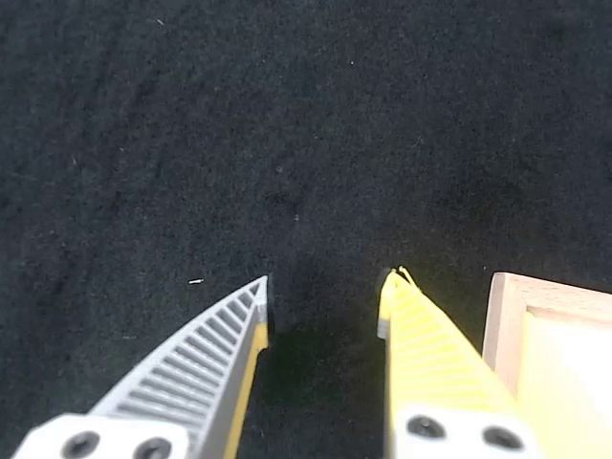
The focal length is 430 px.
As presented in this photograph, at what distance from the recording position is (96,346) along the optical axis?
139mm

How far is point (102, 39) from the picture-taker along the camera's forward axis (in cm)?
15.3

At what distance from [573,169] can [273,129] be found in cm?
11.7

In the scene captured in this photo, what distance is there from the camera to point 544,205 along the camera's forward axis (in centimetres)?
16.6

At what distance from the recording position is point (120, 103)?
151 millimetres

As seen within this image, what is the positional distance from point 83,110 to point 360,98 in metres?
0.10

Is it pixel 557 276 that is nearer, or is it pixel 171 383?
pixel 171 383

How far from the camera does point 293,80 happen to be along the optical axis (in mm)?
160

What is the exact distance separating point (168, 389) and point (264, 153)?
9.0cm

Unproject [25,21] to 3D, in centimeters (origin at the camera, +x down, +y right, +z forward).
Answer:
(-7.0, -9.4, 15.1)

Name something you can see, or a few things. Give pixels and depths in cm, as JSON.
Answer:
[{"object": "black cloth", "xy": [287, 115], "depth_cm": 15.8}]

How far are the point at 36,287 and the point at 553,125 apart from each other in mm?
195

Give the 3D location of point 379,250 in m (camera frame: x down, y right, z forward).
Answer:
(0.009, 0.030, 0.155)

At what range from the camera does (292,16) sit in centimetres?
16.4

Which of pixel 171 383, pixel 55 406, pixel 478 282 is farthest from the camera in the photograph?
pixel 478 282

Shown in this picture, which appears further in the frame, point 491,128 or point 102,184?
point 491,128

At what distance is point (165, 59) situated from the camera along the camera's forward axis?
0.15m

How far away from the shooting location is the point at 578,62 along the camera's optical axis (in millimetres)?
177
